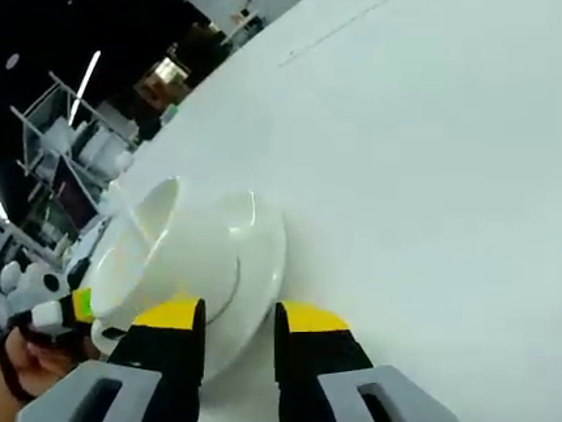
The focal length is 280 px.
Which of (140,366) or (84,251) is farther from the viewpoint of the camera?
(84,251)

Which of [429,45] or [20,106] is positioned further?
[20,106]

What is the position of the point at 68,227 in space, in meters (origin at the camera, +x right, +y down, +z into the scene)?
(-4.774, 0.571, 4.959)

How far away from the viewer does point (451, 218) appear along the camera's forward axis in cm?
10.9

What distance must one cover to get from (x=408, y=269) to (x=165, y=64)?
5.878m

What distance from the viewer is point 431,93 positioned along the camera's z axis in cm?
15.3

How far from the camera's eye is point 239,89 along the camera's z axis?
515mm

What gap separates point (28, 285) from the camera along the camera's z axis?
189 mm

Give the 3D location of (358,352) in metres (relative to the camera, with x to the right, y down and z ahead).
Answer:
(0.026, 0.045, 0.078)

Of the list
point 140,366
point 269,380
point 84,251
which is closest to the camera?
point 140,366

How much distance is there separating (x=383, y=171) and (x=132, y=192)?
719mm

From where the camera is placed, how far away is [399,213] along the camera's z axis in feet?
0.430

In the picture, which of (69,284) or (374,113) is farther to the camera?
(69,284)

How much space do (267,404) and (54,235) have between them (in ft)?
22.972

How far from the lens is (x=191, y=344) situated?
77 millimetres

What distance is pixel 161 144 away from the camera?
2.785ft

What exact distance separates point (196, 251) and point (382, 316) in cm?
9.0

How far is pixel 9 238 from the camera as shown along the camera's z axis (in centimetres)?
138.5

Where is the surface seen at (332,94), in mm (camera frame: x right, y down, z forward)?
(52, -108, 244)

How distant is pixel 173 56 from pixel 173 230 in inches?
229.59

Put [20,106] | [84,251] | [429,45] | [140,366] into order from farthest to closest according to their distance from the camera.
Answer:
[20,106] > [84,251] > [429,45] > [140,366]

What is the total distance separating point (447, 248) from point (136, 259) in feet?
0.614

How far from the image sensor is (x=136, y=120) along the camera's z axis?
4.956m
